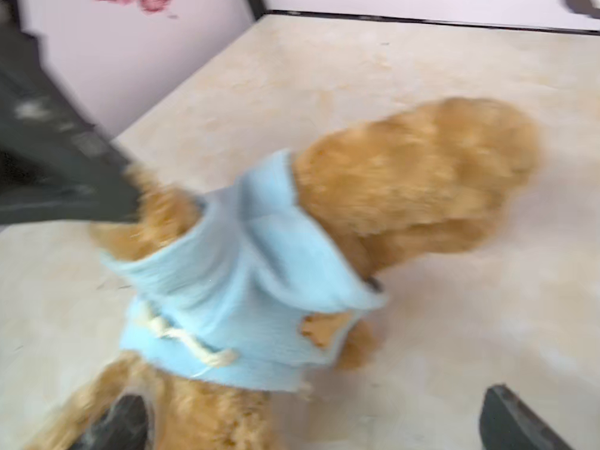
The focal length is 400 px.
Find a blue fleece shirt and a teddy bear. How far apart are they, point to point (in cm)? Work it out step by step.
Blue fleece shirt: at (255, 270), depth ≈ 18.4 cm
Teddy bear: at (402, 188), depth ≈ 20.3 cm
Difference in the image plane ≈ 8.0 cm
Depth difference = 20.3 − 18.4 = 1.9 cm
Distance = √(difference in the image plane² + depth difference²) = √(8.0² + 1.9²) = 8.2 cm
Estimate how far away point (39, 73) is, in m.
0.150
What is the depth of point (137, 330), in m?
0.194
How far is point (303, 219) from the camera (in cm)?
19.9
